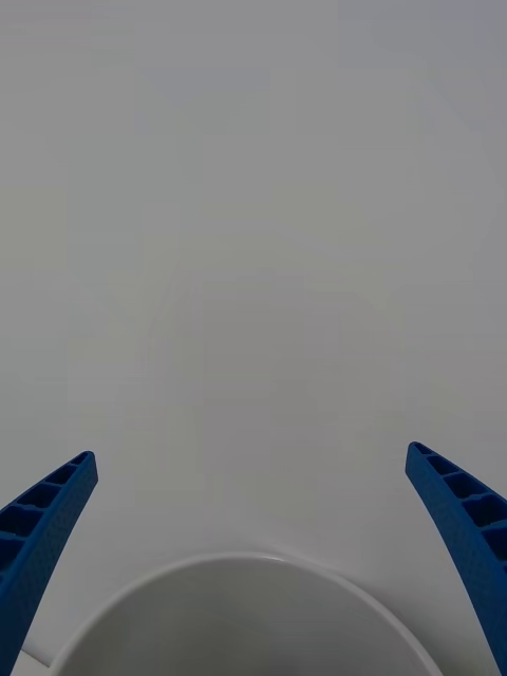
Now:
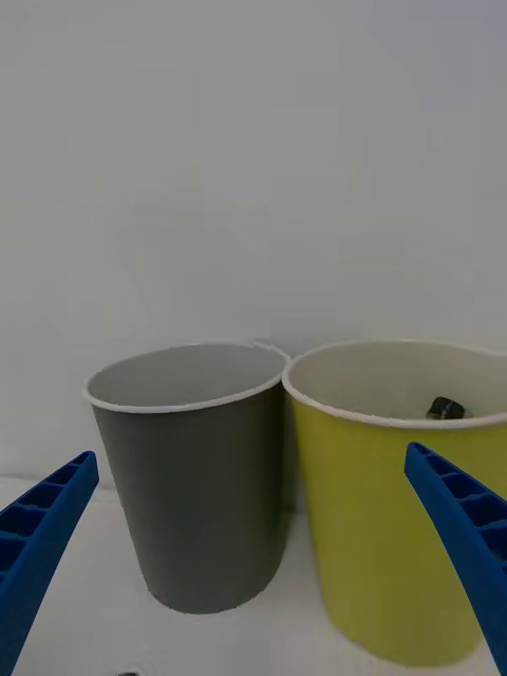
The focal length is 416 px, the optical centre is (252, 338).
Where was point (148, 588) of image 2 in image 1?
out of view
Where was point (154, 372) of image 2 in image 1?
[183, 610]
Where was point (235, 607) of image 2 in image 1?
out of view
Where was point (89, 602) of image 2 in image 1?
out of view
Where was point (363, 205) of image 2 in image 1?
out of view
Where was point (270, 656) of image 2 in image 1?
out of view
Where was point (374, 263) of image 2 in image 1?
out of view
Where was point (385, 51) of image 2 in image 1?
out of view
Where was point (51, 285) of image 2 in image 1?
[52, 390]
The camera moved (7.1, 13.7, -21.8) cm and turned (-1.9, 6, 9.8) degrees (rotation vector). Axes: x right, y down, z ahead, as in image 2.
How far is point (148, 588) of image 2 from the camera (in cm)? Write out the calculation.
Match in image 1: out of view, so can't triangulate
Estimated depth ≈ 43.5 cm
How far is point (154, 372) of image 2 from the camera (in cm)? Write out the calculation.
Match in image 1: (183, 610)
Lens distortion: small
With the camera's turn undone = (183, 610) rotated by (1.9, -6, -9.8) degrees = (186, 607)
Parallax in y = 607 - 372 = 235 px
Pixels from centre = 607 - 338 = 269 px
Depth = (focal length · move down - pixels from centre · move ahead) / parallax = (416 · 13.7 - 269 · (-21.8)) / 235 = (5699.2 - (-5864.2)) / 235 = 11563.4 / 235 = 49.2 cm
